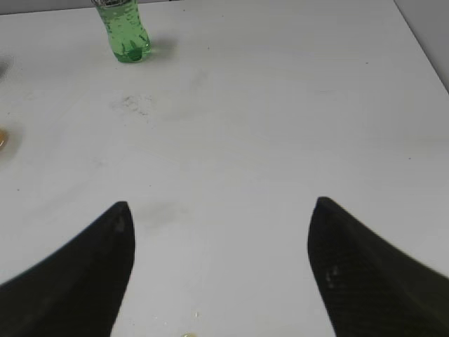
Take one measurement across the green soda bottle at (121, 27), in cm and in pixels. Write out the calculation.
True size: about 4.9 cm
Endpoints: (108, 33), (139, 21)
Apparent size = sqrt((139 - 108)^2 + (33 - 21)^2) = 33 px
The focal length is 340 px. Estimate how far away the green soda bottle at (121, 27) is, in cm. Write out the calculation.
Depth = focal length * true size / apparent size = 340 * 4.9 / 33 = 50.5 cm
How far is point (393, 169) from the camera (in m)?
0.397
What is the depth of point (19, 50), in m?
0.573
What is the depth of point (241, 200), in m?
0.385
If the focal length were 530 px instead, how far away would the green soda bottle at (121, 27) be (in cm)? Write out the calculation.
Depth = focal length * true size / apparent size = 530 * 4.9 / 33 = 78.7 cm
